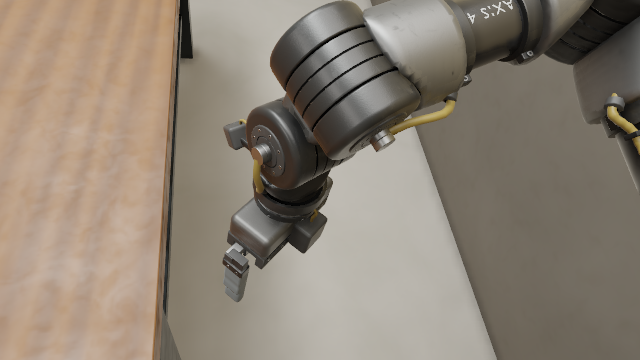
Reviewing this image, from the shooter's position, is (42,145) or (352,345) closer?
(42,145)

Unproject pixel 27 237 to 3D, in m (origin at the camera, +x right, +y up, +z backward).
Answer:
(-0.353, -0.069, -0.533)

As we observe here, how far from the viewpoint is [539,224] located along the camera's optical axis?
1.16 metres

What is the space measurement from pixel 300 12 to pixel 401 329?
1.62 metres

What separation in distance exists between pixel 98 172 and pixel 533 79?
107.0cm

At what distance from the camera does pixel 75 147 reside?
2.028 ft

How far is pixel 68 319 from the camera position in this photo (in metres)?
0.49

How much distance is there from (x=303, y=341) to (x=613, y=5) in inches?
46.64

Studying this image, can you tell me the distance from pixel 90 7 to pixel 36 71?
18.0 cm

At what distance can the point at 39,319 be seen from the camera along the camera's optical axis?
1.584ft

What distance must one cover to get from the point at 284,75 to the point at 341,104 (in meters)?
0.05

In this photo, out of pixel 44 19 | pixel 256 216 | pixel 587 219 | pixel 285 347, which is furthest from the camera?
pixel 285 347

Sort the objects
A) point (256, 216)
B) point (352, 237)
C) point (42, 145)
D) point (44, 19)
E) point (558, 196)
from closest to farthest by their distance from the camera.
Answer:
point (256, 216) < point (42, 145) < point (44, 19) < point (558, 196) < point (352, 237)

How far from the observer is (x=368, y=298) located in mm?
1412

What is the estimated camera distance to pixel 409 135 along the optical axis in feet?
6.12

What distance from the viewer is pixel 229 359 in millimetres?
1239

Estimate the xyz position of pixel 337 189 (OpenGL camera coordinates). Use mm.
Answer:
(65, -35, -1641)

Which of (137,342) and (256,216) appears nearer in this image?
(256,216)

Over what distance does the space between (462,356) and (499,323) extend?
151 millimetres

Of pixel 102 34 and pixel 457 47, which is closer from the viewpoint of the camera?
pixel 457 47

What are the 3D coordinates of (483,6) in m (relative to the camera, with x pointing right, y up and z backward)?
(0.112, 0.119, -0.303)

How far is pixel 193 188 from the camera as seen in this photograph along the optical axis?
5.062ft

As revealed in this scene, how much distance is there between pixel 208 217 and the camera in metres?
1.49
